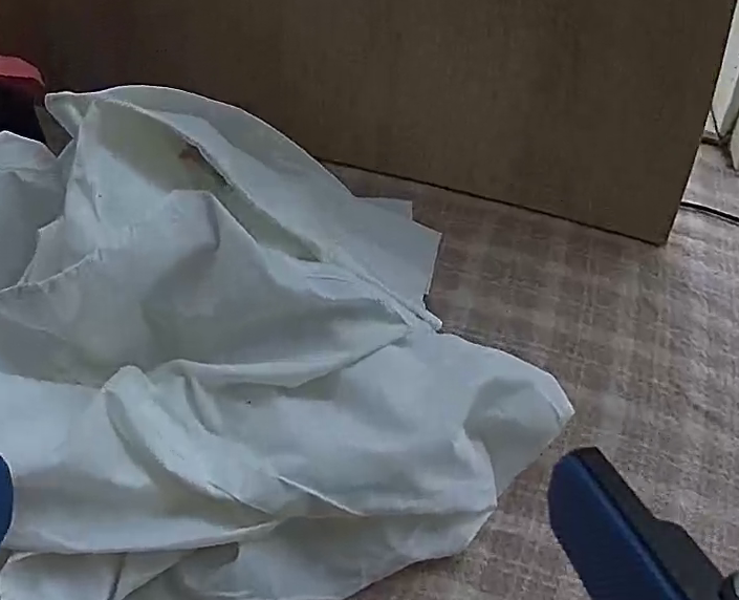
[request] So how far away from us is the spot at [262, 559] in this picture (millimeters)? Roughly is fine. Write numbers in words.
[reply] Two hundred thirty-seven millimetres.
[request] What is the distance between the camera and the spot at [731, 526] (millimeters)? Roughly is fine. Write numbers in words.
[reply] Two hundred seventy-one millimetres.
[request] What distance is there between the spot at [483, 167] and the spot at [295, 260] (millimeters)? Roughly is fine. Write numbers in words.
[reply] One hundred eighty-five millimetres.
[request] Find the depth of the spot at [645, 329]. In millimeters, please. Roughly is fine. Write numbers in words.
[reply] Three hundred forty-six millimetres.
[request] What depth does the camera see the spot at [295, 260] at (millimeters)? Roughly is fine. Write numbers in words.
[reply] Two hundred sixty-three millimetres.
